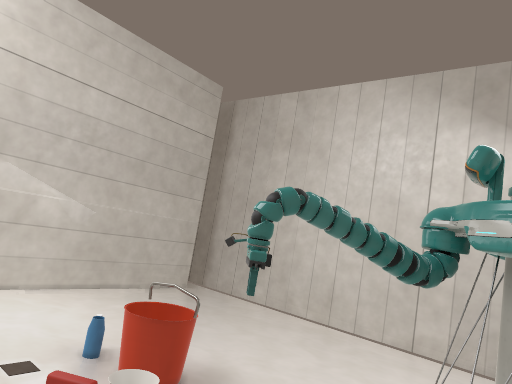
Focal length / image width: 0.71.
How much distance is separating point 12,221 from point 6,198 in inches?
7.13

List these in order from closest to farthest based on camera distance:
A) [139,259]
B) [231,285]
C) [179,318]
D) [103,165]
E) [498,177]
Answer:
1. [498,177]
2. [179,318]
3. [103,165]
4. [139,259]
5. [231,285]

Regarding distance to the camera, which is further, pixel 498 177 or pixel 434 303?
pixel 434 303

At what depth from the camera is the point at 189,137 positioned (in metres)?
4.079

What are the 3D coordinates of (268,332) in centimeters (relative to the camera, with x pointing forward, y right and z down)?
(282.5, 9.6, 107.9)

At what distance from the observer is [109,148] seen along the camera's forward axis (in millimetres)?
3368

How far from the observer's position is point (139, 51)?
355.0cm

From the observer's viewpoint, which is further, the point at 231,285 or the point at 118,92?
the point at 231,285

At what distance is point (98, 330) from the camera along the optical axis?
1.798 meters

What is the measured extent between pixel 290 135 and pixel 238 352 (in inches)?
100.11

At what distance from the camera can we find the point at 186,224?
411.3 cm

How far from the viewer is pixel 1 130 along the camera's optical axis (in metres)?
2.716

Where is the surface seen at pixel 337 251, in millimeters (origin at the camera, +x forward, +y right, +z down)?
(3518, 779, 569)

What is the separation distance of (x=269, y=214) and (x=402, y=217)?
8.138 ft

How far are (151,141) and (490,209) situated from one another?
10.524 feet

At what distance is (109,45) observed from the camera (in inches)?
130.55

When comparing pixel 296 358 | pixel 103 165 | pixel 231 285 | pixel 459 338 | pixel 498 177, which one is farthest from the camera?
pixel 231 285

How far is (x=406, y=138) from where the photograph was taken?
3316 mm

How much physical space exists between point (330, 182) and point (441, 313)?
59.40 inches

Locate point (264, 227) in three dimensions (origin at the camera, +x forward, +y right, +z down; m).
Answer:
(1.057, 0.024, 0.102)

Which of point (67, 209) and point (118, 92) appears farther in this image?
point (118, 92)

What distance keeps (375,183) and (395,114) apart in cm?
67.0

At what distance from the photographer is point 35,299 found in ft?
8.725
